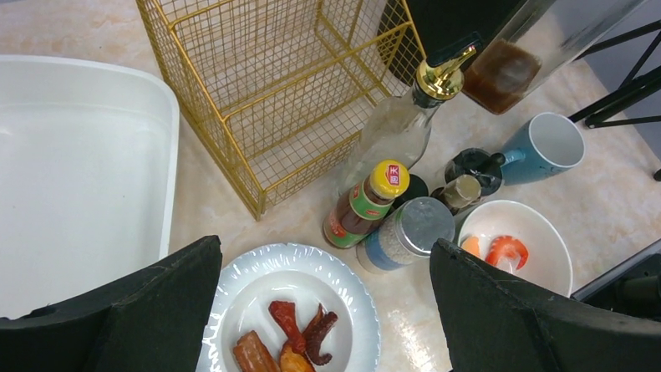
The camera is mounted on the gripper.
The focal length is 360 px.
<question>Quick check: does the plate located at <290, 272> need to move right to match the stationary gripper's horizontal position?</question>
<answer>yes</answer>
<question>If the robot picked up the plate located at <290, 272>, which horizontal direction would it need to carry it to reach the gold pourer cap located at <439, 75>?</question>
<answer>right</answer>
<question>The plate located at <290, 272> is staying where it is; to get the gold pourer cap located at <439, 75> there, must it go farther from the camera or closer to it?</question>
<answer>farther</answer>
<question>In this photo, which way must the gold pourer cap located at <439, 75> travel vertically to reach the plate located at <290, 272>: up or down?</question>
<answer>down</answer>
